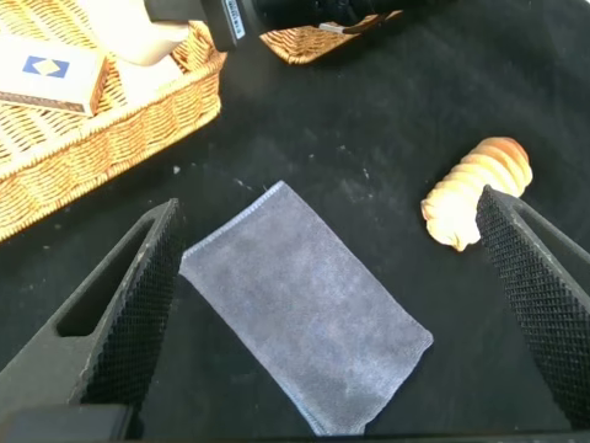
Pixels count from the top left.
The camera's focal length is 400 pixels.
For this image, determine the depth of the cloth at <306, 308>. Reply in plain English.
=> The cloth at <306, 308> lies at roughly 0.298m from the camera.
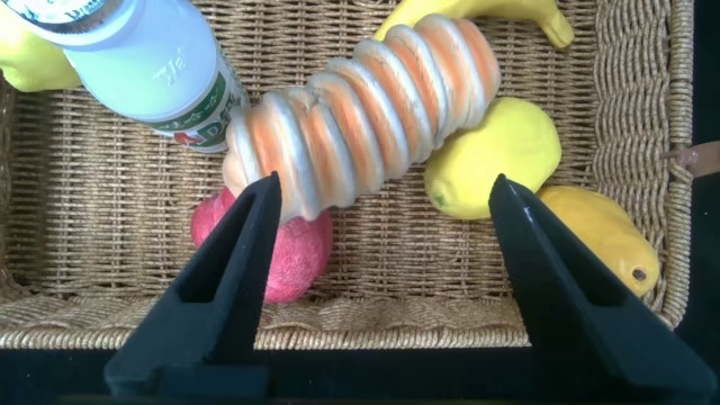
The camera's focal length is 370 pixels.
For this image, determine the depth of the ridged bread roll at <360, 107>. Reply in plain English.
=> The ridged bread roll at <360, 107> lies at roughly 0.158m from the camera.
